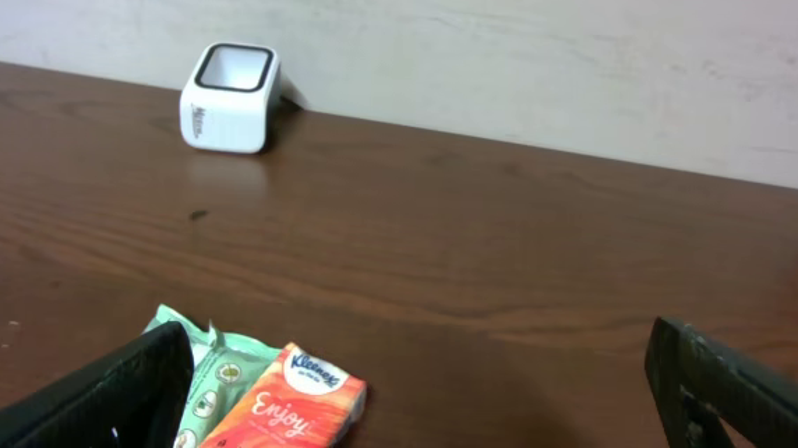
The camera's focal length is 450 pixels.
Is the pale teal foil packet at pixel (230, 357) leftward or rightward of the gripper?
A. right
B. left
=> B
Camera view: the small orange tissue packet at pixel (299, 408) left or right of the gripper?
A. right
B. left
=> B
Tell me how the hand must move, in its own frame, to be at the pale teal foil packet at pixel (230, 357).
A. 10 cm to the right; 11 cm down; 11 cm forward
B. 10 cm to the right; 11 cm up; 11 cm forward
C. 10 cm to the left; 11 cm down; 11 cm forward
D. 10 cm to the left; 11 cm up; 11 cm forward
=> C
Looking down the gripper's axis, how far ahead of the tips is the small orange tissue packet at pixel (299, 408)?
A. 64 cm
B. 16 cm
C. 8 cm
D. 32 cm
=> C
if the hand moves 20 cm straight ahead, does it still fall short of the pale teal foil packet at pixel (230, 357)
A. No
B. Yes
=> A
